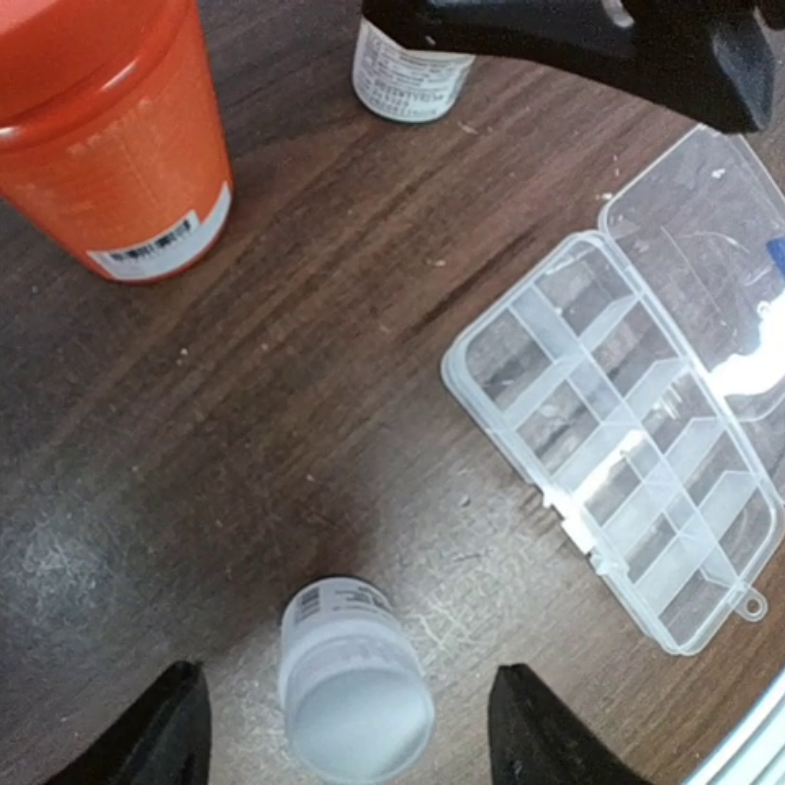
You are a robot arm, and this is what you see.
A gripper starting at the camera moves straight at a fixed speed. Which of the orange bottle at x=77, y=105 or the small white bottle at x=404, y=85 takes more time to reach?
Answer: the small white bottle
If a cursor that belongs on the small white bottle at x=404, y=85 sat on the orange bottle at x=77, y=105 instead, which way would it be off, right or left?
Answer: left
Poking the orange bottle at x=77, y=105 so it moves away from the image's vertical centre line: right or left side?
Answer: right
